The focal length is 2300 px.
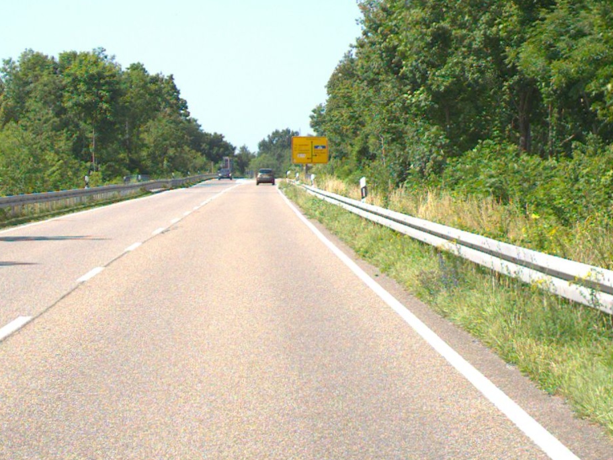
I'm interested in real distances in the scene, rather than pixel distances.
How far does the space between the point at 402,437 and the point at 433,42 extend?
192 ft

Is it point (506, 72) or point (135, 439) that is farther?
point (506, 72)

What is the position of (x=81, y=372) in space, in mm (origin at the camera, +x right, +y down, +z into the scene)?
(-1642, 1034, 16826)

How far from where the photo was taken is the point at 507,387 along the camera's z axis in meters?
15.7

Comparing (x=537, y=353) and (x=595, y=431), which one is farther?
(x=537, y=353)

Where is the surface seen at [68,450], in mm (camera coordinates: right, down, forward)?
(-1263, 1164, 12249)

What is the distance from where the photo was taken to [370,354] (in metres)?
18.5

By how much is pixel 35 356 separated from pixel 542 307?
4088 mm

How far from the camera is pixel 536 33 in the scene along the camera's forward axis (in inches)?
2140

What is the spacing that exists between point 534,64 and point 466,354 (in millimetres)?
46263

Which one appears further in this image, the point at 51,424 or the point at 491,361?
the point at 491,361

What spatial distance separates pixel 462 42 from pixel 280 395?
50.8 m

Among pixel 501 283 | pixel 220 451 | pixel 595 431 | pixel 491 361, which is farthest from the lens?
pixel 501 283

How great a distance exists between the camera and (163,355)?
18363 mm

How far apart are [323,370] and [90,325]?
203 inches

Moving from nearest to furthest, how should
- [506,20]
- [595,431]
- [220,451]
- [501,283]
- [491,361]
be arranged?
1. [220,451]
2. [595,431]
3. [491,361]
4. [501,283]
5. [506,20]

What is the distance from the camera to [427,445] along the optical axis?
1258 cm

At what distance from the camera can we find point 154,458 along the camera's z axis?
11.9 metres

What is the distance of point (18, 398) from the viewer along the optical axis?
49.0ft

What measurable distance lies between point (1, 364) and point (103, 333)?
11.2 feet

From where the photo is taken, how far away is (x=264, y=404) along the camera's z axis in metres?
14.6

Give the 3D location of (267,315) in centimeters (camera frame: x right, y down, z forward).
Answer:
(-39, 86, 2322)

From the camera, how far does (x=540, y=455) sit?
12.1m
